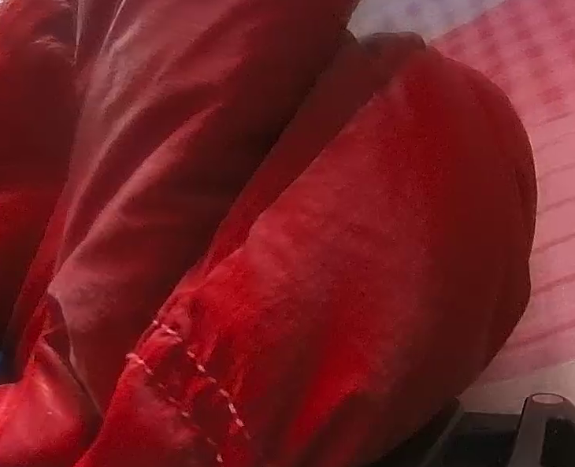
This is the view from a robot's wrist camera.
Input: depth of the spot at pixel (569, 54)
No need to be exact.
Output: Around 11 inches
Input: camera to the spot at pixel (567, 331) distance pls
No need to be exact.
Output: Around 6 inches
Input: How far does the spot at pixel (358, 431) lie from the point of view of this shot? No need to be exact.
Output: Around 3 inches
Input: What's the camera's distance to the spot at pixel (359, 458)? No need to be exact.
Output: Around 3 inches
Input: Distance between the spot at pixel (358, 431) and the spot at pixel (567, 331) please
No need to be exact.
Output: Around 5 inches
